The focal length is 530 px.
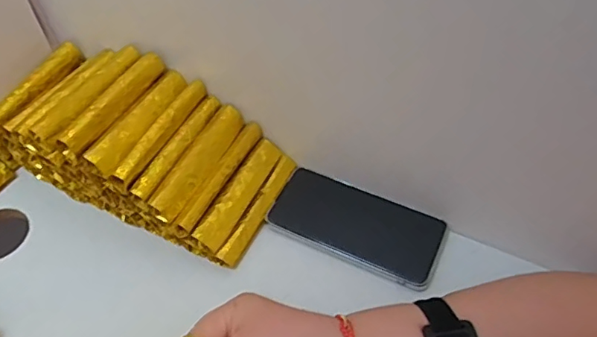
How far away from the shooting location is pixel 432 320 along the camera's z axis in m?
0.377

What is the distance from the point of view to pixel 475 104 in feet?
1.347

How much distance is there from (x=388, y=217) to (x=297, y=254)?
0.102 meters

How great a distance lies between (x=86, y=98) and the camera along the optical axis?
50.1cm

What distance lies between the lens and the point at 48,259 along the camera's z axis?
0.503m

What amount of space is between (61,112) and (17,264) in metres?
0.150

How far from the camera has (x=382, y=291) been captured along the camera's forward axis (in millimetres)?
473

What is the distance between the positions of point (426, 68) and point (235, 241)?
226 mm

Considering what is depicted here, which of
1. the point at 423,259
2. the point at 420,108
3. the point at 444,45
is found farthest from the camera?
the point at 423,259

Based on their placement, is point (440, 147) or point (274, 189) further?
point (274, 189)

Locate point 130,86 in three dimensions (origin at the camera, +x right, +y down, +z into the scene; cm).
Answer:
(-15.9, -7.8, 49.9)

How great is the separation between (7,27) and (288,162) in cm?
32.5

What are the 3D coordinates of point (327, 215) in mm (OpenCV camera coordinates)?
(30, 48, 541)

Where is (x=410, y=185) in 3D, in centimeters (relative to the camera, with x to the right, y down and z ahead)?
(10.8, 1.6, 50.7)

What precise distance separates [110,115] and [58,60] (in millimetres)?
131

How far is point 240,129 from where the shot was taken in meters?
0.528

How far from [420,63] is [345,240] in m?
0.200

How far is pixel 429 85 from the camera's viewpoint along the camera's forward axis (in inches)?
17.13

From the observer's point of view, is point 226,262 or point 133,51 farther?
point 133,51

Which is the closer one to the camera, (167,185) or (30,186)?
(167,185)

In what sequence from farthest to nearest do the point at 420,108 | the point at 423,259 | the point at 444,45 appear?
the point at 423,259
the point at 420,108
the point at 444,45

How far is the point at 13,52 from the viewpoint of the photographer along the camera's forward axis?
1.861 ft

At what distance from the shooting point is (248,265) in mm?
489
